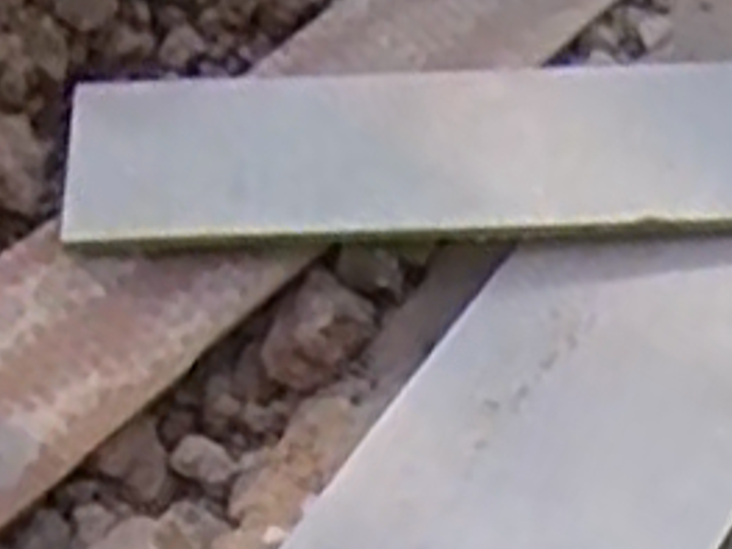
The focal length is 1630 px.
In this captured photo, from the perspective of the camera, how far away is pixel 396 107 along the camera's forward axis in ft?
2.59

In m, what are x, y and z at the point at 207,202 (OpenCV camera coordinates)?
(-0.074, -0.034, 0.765)

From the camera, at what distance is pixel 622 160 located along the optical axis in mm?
774

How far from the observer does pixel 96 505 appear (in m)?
0.75

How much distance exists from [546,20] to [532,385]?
0.762 feet

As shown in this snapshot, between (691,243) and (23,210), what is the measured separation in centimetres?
31.6

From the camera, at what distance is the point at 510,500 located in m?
0.70

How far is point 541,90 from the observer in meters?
0.79

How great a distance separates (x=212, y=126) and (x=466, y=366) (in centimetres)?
16.7

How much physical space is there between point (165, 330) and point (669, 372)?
0.756 feet

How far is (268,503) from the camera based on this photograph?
29.40 inches

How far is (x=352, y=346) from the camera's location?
790 mm

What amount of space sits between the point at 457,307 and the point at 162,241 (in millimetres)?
144

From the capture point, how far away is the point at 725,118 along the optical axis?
77.4 cm

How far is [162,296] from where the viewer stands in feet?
2.50

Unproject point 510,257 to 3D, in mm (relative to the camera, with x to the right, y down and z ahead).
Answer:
(68, -8, 767)

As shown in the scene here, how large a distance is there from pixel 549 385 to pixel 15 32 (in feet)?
1.03

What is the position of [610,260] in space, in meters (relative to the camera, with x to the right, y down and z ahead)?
(0.114, -0.006, 0.762)

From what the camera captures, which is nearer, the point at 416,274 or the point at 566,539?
the point at 566,539
